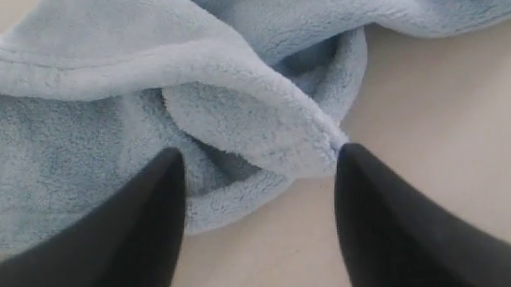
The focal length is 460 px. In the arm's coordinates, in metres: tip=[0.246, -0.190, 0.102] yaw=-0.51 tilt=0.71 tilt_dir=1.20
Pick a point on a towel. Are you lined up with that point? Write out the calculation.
Towel: at (208, 38)
Going straight down, the gripper lands at: (290, 220)
Error right in the picture ≈ -0.033 m
Error up in the picture ≈ 0.077 m
Picture right, in the arm's axes = (cos(yaw), sin(yaw)) = (cos(-0.51), sin(-0.51)) = (0.873, -0.488)
Picture up, in the arm's axes = (-sin(yaw), cos(yaw)) = (0.488, 0.873)
Move = error right × picture right + error up × picture up = -0.033 × (0.873, -0.488) + 0.077 × (0.488, 0.873) = (0.009, 0.083) m
New position = tip + move = (0.246, -0.190) + (0.009, 0.083) = (0.255, -0.107) m
Distance to move = √(0.009² + 0.083²) = 0.083 m
Lined up (within 0.02 m)? 0.083 ≥ 0.02, so no
